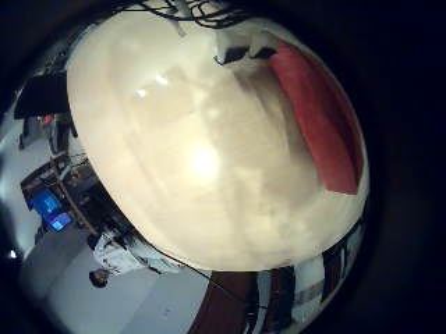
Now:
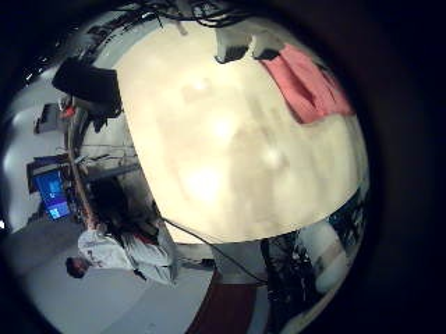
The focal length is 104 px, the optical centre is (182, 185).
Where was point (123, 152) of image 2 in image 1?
hidden
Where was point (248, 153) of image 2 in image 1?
[250, 223]
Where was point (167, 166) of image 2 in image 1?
[144, 215]
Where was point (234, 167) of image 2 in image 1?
[227, 233]
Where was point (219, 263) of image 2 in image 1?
hidden
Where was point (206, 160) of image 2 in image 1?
[190, 222]
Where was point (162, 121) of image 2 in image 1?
[119, 162]
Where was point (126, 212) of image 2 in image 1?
hidden
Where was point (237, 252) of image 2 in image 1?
hidden
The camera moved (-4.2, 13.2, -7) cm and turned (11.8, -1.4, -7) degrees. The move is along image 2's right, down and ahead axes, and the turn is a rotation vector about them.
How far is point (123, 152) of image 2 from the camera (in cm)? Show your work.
Same point in image 1: hidden, so can't triangulate
Depth: about 133.8 cm
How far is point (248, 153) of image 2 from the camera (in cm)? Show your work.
Same point in image 1: (250, 223)
Lens distortion: too large to triangulate
Depth: about 16.2 cm
